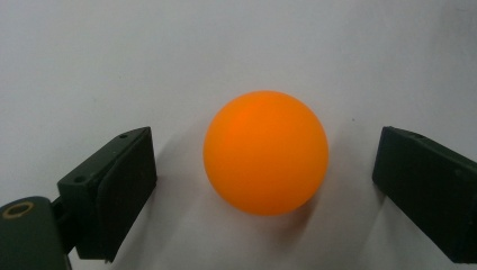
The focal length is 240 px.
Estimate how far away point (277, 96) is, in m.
0.07
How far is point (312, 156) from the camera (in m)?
0.07
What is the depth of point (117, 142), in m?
0.07
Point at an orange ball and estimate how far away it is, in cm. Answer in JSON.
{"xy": [266, 145], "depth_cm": 6.5}
